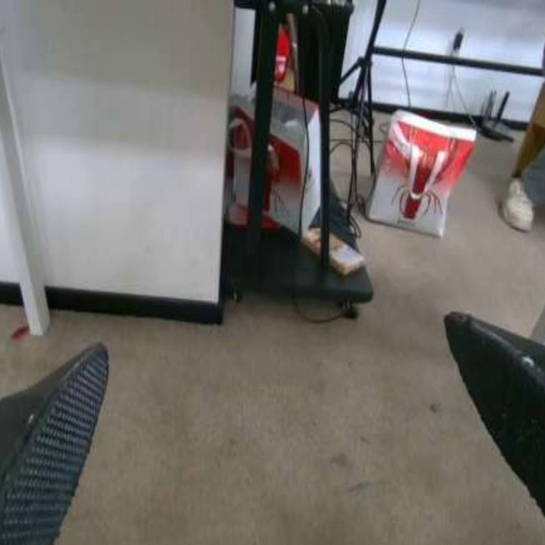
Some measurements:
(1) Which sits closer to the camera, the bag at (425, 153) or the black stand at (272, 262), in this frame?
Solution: black stand
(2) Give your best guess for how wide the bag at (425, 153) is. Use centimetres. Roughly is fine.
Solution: 27
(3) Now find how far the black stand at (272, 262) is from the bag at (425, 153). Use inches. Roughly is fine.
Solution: 27
